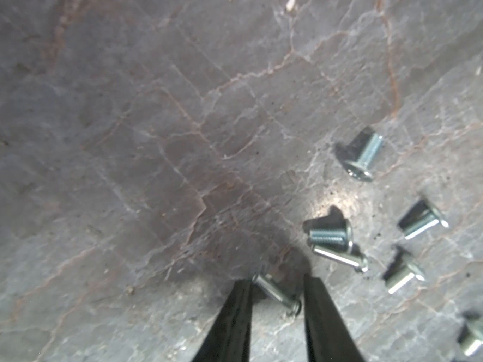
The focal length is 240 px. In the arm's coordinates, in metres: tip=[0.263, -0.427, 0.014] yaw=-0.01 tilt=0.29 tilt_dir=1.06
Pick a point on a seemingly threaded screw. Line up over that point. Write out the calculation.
Seemingly threaded screw: pixel (321, 236)
Where the gripper would land: (273, 293)
Gap right in the image ≈ 0.018 m
Gap up in the image ≈ 0.024 m
Image right, in the arm's axes = (cos(yaw), sin(yaw)) = (cos(-0.01), sin(-0.01)) = (1.000, -0.010)
Image up, in the arm's axes = (-sin(yaw), cos(yaw)) = (0.010, 1.000)
Move = gap right × image right + gap up × image up = 0.018 × (1.000, -0.010) + 0.024 × (0.010, 1.000) = (0.018, 0.024) m
New position = tip + move = (0.263, -0.427) + (0.018, 0.024) = (0.281, -0.403) m
Length of the move = √(0.018² + 0.024²) = 0.030 m
Lined up already (within 0.02 m)? 0.030 ≥ 0.02, so no
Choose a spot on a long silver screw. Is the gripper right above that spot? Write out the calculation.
Long silver screw: pixel (410, 271)
Where the gripper would land: (273, 293)
Gap right in the image ≈ 0.053 m
Gap up in the image ≈ 0.010 m
Image right, in the arm's axes = (cos(yaw), sin(yaw)) = (cos(-0.01), sin(-0.01)) = (1.000, -0.010)
Image up, in the arm's axes = (-sin(yaw), cos(yaw)) = (0.010, 1.000)
Move = gap right × image right + gap up × image up = 0.053 × (1.000, -0.010) + 0.010 × (0.010, 1.000) = (0.053, 0.009) m
New position = tip + move = (0.263, -0.427) + (0.053, 0.009) = (0.316, -0.418) m
Length of the move = √(0.053² + 0.009²) = 0.054 m
Lined up (within 0.02 m)? 0.054 ≥ 0.02, so no
